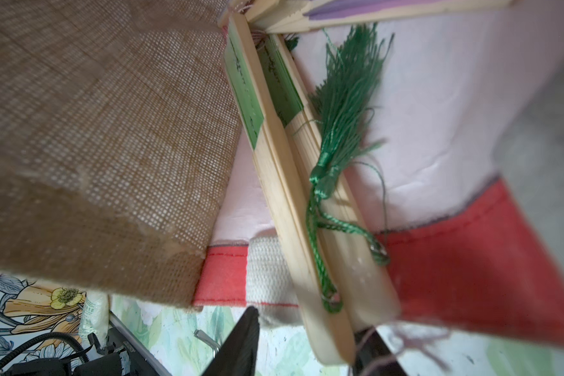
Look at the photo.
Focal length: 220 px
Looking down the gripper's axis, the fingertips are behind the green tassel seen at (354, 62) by 6.0 centimeters.
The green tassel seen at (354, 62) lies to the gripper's right.
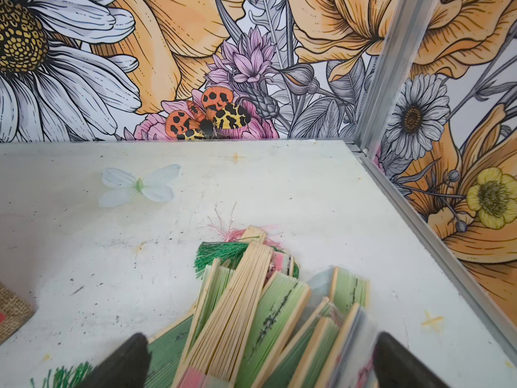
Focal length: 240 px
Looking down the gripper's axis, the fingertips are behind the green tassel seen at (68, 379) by 3.1 centimeters.
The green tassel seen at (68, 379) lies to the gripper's left.
